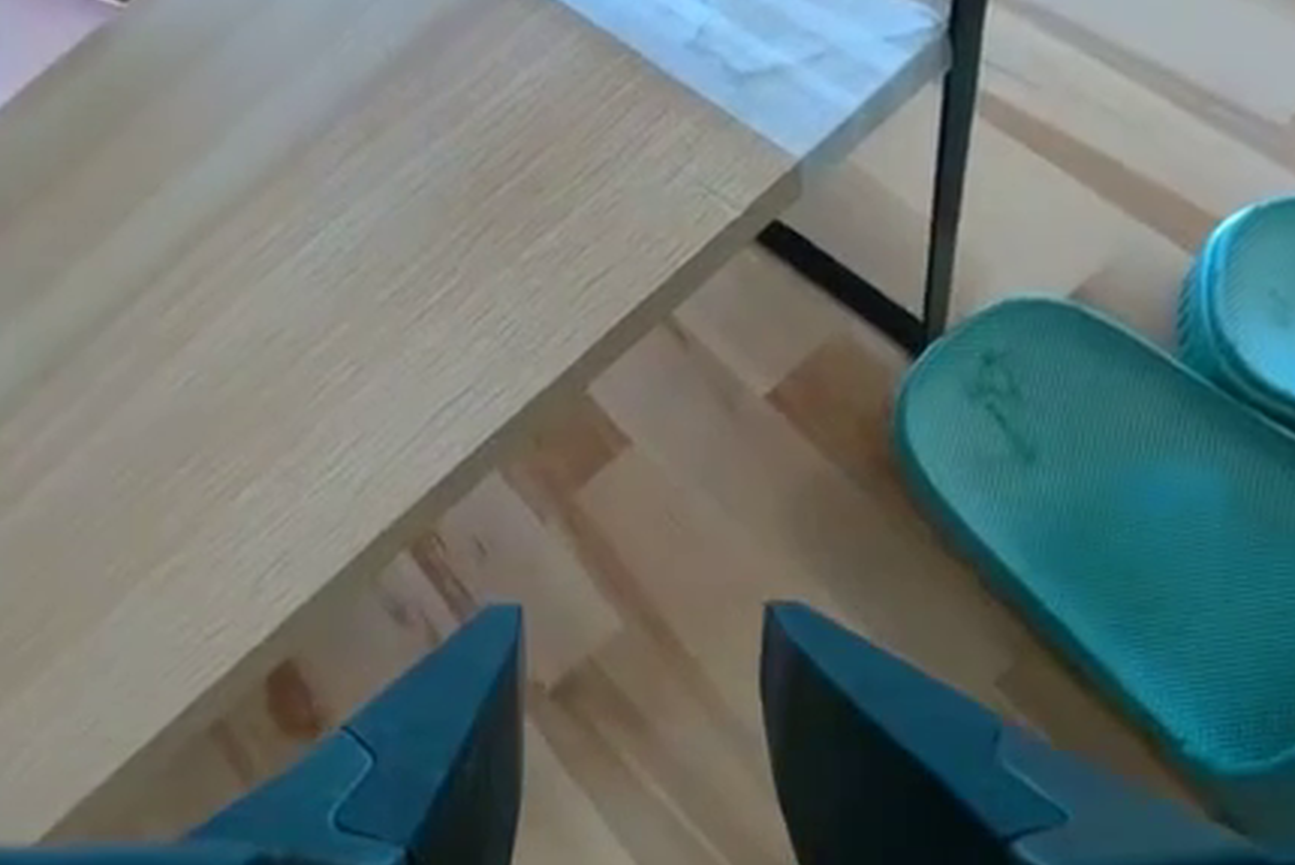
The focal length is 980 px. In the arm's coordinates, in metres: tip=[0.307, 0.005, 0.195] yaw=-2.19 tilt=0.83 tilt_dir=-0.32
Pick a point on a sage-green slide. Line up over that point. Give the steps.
Sage-green slide: pixel (1278, 607)
Spot straight below the gripper: (739, 732)
Offset right in the picture ≈ 0.125 m
Offset up in the picture ≈ 0.045 m
Picture right, in the arm's axes = (cos(yaw), sin(yaw)) = (cos(-2.19), sin(-2.19)) = (-0.580, -0.814)
Picture up, in the arm's axes = (-sin(yaw), cos(yaw)) = (0.814, -0.580)
Move = offset right * picture right + offset up * picture up = 0.125 * (-0.580, -0.814) + 0.045 * (0.814, -0.580) = (-0.036, -0.128) m
Target = tip + move = (0.307, 0.005) + (-0.036, -0.128) = (0.271, -0.123) m
Distance to move = sqrt((-0.036)^2 + (-0.128)^2) = 0.133 m
Lined up to begin with (within 0.02 m)? 0.133 >= 0.02, so no
